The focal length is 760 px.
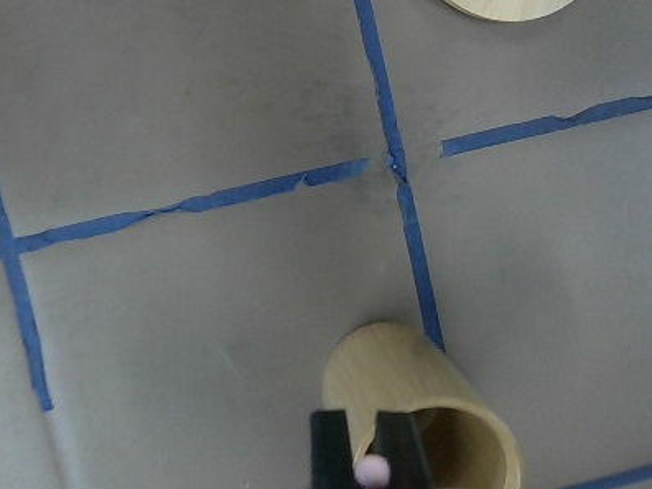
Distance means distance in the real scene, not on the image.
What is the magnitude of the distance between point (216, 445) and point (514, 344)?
195mm

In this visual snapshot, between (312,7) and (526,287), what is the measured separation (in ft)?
0.712

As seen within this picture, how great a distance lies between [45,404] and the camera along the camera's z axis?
462 mm

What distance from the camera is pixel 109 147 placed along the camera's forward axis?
0.440 m

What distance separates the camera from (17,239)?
443mm

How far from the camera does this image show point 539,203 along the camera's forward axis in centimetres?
47.4

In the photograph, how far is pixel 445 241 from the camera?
47.1 cm

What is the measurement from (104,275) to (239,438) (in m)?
0.130

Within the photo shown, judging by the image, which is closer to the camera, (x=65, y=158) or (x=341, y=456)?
(x=341, y=456)

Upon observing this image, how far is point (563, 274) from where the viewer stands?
1.585ft

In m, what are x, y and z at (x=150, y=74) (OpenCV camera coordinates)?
(-0.102, -0.099, 0.435)

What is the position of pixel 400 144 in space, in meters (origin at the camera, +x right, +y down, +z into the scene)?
(0.045, -0.061, 0.458)

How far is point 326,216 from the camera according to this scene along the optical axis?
0.461 meters

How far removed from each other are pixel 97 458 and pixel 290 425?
0.118 m

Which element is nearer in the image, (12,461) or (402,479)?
(402,479)

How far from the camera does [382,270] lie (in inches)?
18.52

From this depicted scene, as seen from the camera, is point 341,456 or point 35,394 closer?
point 341,456

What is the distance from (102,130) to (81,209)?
0.158ft

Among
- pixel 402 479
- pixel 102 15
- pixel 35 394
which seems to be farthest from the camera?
pixel 35 394

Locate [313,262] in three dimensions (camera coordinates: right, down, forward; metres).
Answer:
(-0.008, 0.011, 0.465)

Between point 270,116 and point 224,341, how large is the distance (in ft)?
0.457

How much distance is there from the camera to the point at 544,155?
0.469 meters

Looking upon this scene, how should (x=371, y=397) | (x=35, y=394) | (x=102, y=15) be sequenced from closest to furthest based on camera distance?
(x=371, y=397) → (x=102, y=15) → (x=35, y=394)
